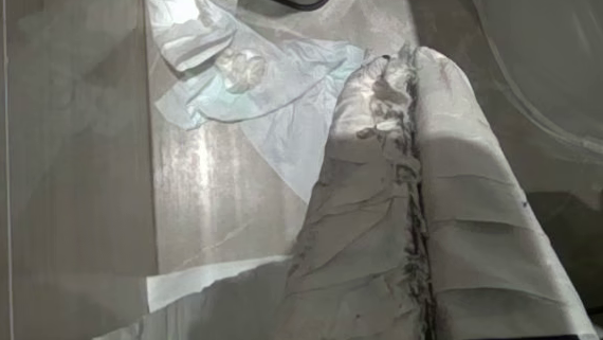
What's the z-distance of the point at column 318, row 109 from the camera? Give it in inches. 25.5 inches
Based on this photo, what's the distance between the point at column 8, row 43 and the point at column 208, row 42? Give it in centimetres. 25.8 centimetres
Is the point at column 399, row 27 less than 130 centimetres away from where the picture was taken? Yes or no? yes
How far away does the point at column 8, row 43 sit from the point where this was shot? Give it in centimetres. 40.9 centimetres
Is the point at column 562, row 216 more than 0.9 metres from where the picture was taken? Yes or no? no
